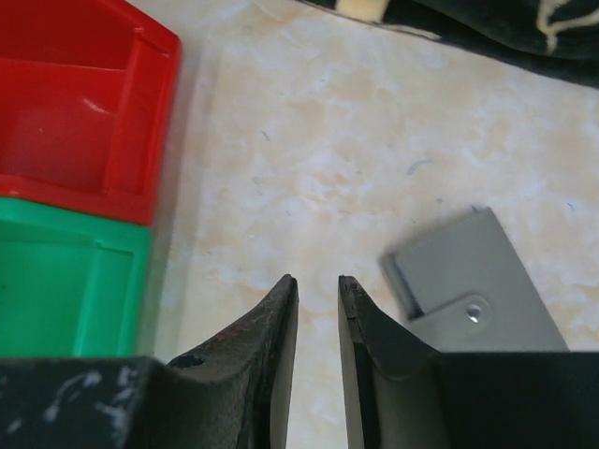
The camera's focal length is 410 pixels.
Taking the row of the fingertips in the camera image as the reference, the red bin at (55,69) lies above it.
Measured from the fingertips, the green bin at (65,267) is 185 mm away.
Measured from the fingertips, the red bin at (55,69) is 249 mm away.
